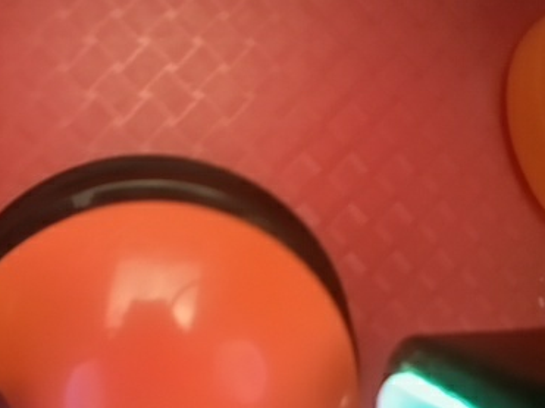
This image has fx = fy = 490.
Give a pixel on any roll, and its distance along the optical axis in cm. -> I'd need a view that shows the roll, and this one doesn't.
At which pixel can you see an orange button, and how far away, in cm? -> (149, 392), 7.5 cm
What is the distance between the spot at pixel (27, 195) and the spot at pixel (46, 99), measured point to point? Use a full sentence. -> The 3D distance between the spot at pixel (27, 195) and the spot at pixel (46, 99) comes to 2.2 cm.
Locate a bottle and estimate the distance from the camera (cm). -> I don't see any bottle in this image.
